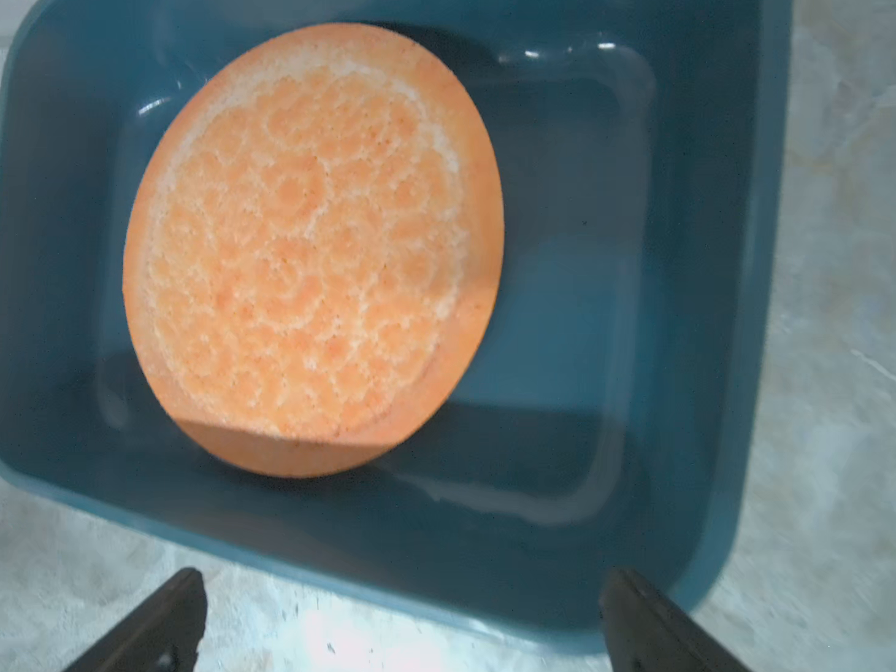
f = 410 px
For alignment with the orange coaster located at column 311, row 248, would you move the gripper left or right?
Left
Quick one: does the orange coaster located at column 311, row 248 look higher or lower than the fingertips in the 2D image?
Higher
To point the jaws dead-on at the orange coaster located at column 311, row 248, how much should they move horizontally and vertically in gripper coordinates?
5.0 cm to the left and 3.4 cm up
